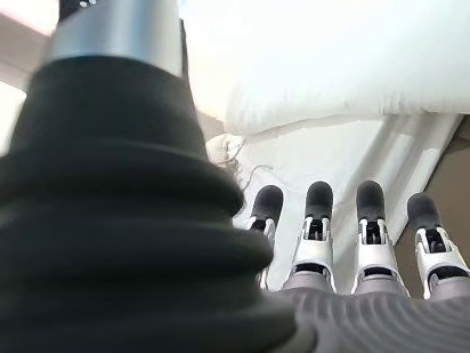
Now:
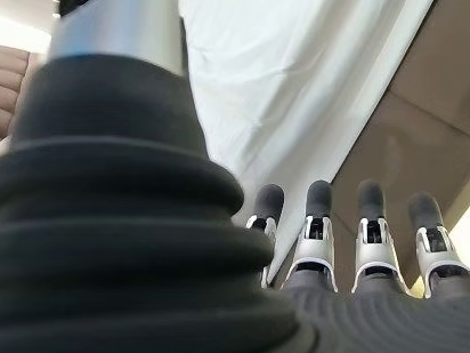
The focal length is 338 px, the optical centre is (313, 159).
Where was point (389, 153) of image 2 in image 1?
[410, 268]
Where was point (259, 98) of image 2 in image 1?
hidden
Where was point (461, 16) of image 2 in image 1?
[456, 173]
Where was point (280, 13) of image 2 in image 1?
[335, 167]
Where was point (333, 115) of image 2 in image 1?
hidden
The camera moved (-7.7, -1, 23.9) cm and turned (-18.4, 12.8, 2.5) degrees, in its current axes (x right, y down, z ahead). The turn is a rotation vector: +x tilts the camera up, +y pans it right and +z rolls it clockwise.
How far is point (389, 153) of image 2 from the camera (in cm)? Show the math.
Match in image 1: (410, 268)
Lens distortion: small
Without the rotation = (410, 268) rotated by (18.4, -12.8, -2.5) degrees = (331, 151)
Parallax in x = 331 - 389 = -58 px
Pixels from centre = 331 - 313 = 18 px
Depth = (focal length * move right - pixels from centre * move ahead) / parallax = (338 * (-7.7) - 18 * 23.9) / (-58) = (-2602.6 - 430.2) / (-58) = -3032.8 / (-58) = 52.3 cm
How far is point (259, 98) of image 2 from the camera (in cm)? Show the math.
Match in image 1: hidden, so can't triangulate
Estimated depth ~ 50.2 cm
